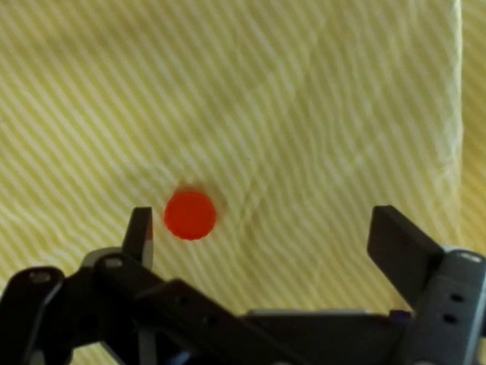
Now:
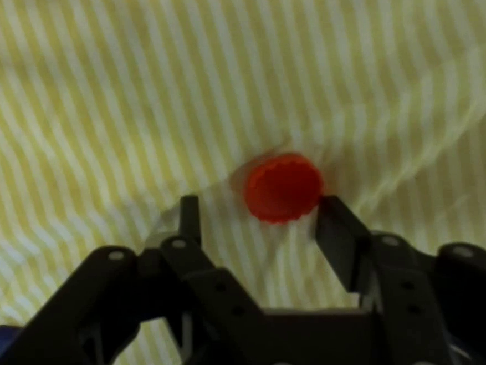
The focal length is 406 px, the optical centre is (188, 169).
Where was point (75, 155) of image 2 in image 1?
[33, 217]
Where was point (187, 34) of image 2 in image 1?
[78, 127]
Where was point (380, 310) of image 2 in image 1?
on the gripper
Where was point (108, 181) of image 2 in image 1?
[59, 227]
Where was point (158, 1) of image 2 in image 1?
[54, 114]
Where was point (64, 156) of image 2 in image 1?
[26, 219]
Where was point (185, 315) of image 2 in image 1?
on the gripper
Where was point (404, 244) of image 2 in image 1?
on the gripper
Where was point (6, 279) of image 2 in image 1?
hidden
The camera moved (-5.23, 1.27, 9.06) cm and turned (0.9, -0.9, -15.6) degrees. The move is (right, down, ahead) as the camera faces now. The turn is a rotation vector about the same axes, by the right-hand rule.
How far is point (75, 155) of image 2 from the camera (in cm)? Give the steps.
Match in image 1: (33, 217)
Lens distortion: small
With the camera's turn undone = (33, 217) rotated by (-0.9, 0.9, 15.6) degrees = (32, 181)
Parallax in x = 32 - 75 = -43 px
Pixels from centre = 32 - 188 = -156 px
Depth = (focal length · move right - pixels from centre · move ahead) / parallax = (406 · (-5.23) - (-156) · 9.06) / (-43) = (-2123.38 - (-1413.36)) / (-43) = -710.02 / (-43) = 16.5 cm
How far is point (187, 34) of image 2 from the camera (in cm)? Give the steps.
Match in image 1: (78, 127)
Lens distortion: small
With the camera's turn undone = (78, 127) rotated by (-0.9, 0.9, 15.6) degrees = (99, 107)
Parallax in x = 99 - 187 = -88 px
Pixels from centre = 99 - 188 = -89 px
Depth = (focal length · move right - pixels from centre · move ahead) / parallax = (406 · (-5.23) - (-89) · 9.06) / (-88) = (-2123.38 - (-806.34)) / (-88) = -1317.04 / (-88) = 15.0 cm
